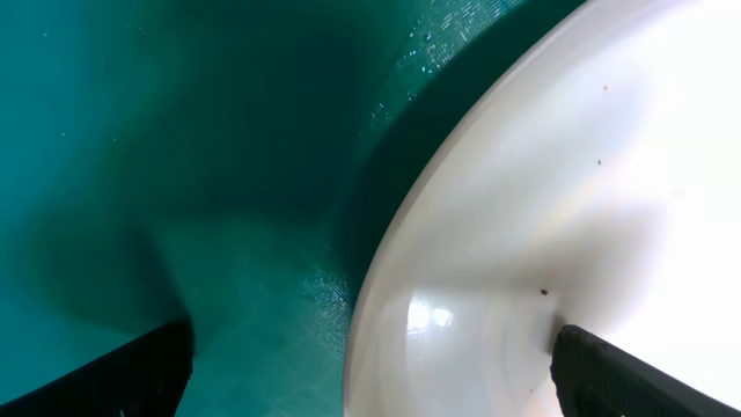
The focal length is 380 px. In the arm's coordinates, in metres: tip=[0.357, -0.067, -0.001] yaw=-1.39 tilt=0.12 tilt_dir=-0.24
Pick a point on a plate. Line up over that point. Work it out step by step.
Plate: pixel (556, 174)
Going straight down, the gripper lands at: (368, 338)
Error right in the image ~ 0.044 m
Error up in the image ~ 0.042 m
Image right, in the arm's axes = (cos(yaw), sin(yaw)) = (cos(-1.39), sin(-1.39)) = (0.180, -0.984)
Image up, in the arm's axes = (-sin(yaw), cos(yaw)) = (0.984, 0.180)
Move = error right * image right + error up * image up = 0.044 * (0.180, -0.984) + 0.042 * (0.984, 0.180) = (0.049, -0.036) m
Target = tip + move = (0.357, -0.067) + (0.049, -0.036) = (0.406, -0.103) m
Length of the move = sqrt(0.049**2 + (-0.036)**2) = 0.061 m
Lined up to begin with (within 0.02 m)? 0.061 >= 0.02, so no
